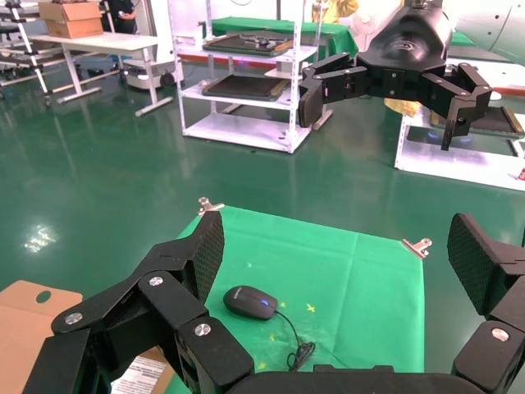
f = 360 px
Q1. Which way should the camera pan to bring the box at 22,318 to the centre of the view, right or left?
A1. left

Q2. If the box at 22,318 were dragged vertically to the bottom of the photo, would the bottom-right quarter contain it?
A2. no

